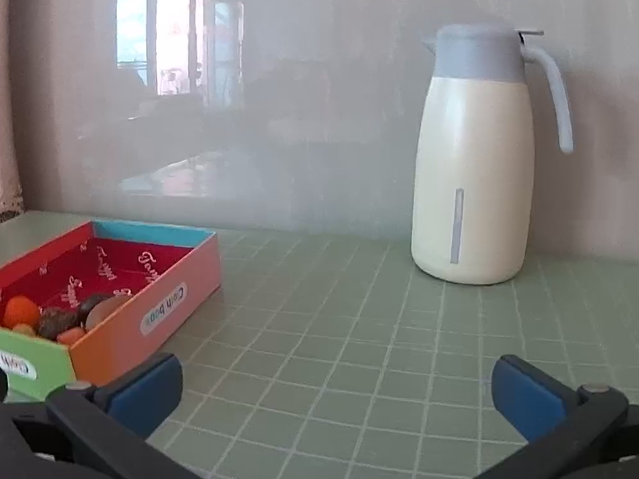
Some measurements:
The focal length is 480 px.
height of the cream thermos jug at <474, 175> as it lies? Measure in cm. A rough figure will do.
About 25 cm.
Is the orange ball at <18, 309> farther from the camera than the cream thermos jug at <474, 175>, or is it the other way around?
The cream thermos jug.
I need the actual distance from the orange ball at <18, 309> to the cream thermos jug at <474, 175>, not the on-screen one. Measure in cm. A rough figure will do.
About 44 cm.
